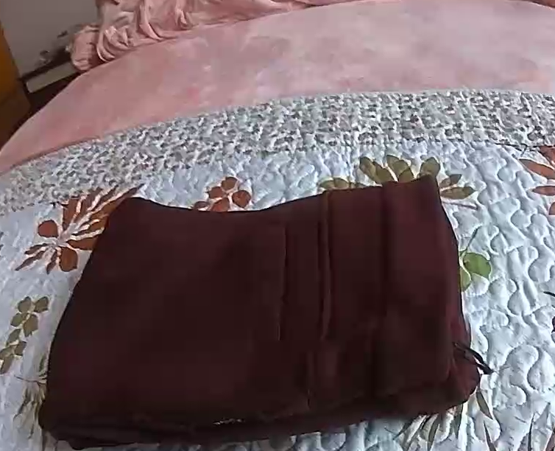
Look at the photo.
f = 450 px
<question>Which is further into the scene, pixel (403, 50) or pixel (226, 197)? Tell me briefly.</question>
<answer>Pixel (403, 50) is farther.</answer>
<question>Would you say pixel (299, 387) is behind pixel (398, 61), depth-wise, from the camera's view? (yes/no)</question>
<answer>No.</answer>
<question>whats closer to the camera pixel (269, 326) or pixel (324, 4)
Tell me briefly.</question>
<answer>Closer: pixel (269, 326)</answer>
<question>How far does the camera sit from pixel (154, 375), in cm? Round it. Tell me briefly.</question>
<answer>Approximately 25cm.</answer>
